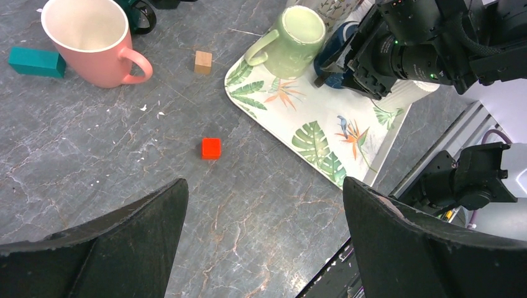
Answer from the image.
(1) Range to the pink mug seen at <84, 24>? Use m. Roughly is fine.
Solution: Around 0.33 meters.
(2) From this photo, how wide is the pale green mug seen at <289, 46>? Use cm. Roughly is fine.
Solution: About 11 centimeters across.
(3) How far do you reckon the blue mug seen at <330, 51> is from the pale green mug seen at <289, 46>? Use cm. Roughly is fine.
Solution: About 9 centimeters.
